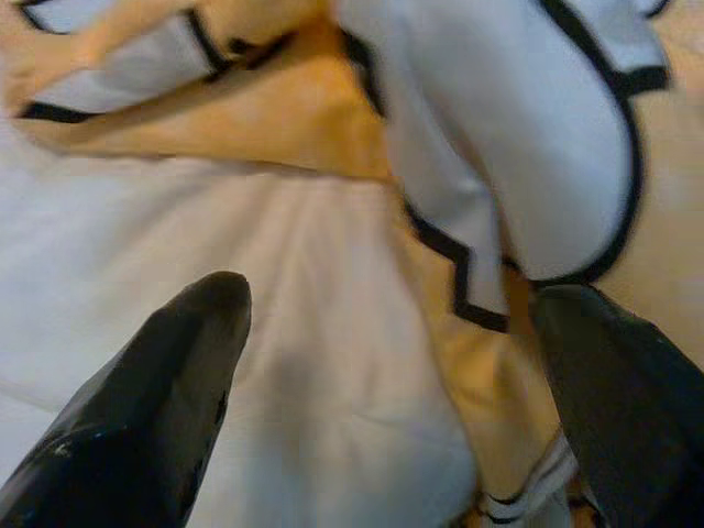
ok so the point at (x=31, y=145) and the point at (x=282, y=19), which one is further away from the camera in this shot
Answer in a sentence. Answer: Depth comparison of the point at (x=31, y=145) and the point at (x=282, y=19): the farther is the point at (x=31, y=145).
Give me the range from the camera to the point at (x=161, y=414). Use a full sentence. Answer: The distance between the camera and the point at (x=161, y=414) comes out to 60 mm.
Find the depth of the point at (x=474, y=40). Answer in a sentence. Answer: The picture puts the point at (x=474, y=40) at a depth of 86 mm.
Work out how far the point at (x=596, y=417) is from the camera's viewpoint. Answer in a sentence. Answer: In camera coordinates, the point at (x=596, y=417) has a depth of 76 mm.
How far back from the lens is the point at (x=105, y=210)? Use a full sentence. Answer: The distance between the camera and the point at (x=105, y=210) comes out to 156 mm.
